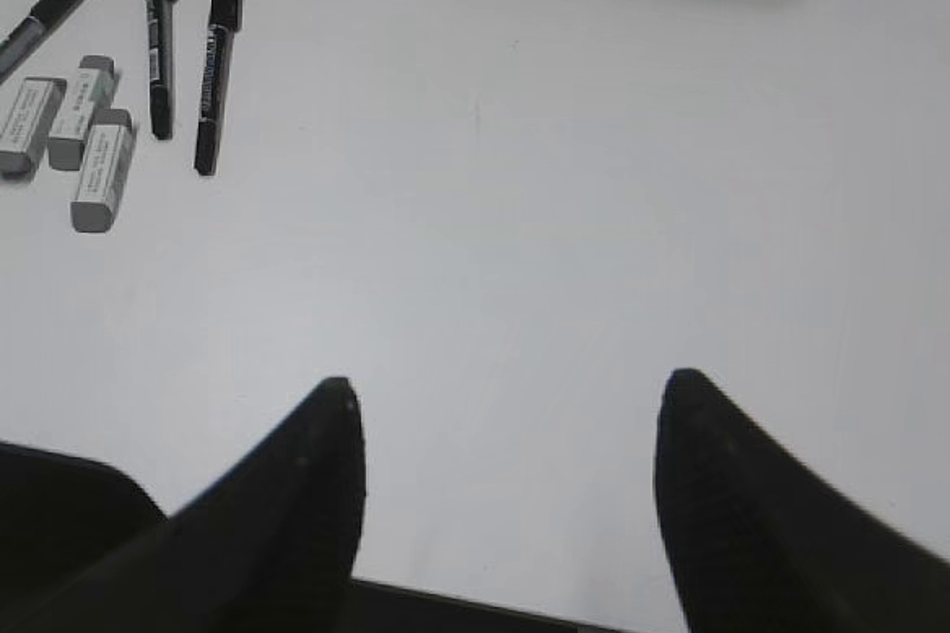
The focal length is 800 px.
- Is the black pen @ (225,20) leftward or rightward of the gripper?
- Left.
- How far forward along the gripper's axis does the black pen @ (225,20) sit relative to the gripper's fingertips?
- About 0.353 m.
